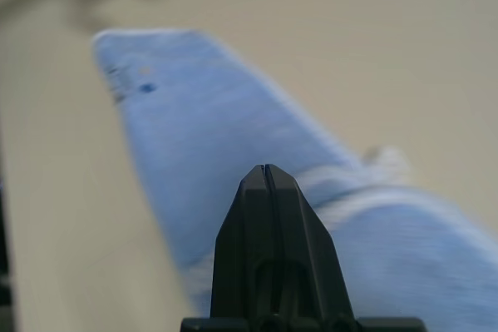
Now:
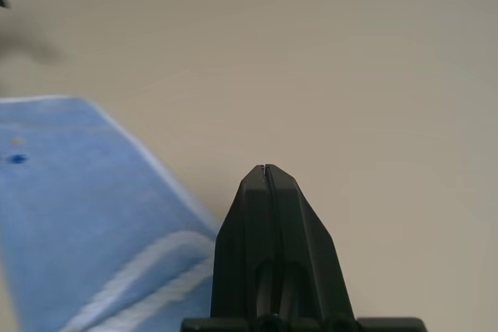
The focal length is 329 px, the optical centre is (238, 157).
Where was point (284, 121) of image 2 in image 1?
[429, 59]
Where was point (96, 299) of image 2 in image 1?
hidden
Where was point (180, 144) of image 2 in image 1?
[309, 80]
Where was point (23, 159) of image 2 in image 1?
[150, 89]
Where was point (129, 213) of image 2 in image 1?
[264, 147]
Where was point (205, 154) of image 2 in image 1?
[339, 91]
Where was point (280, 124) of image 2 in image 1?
[424, 62]
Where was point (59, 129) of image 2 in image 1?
[181, 61]
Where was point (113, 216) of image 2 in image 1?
[247, 149]
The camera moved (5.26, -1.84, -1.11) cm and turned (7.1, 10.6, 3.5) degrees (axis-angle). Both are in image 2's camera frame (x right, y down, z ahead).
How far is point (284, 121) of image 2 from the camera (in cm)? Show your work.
Same point in image 1: (429, 59)
Lens distortion: small
Corrected for the turn = (429, 59) rotated by (-7.1, -10.6, -3.5) degrees = (346, 100)
Shift in x = 346 − 284 = 62 px
Pixels from centre = 346 − 238 = 108 px
Depth = (focal length × move right − pixels from centre × move ahead) / shift = (329 × 5.26 − 108 × (-1.11)) / 62 = (1730.54 − (-119.88)) / 62 = 1850.42 / 62 = 29.8 cm
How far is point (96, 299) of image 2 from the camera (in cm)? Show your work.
Same point in image 1: hidden, so can't triangulate
Depth by eye ≈ 18.5 cm
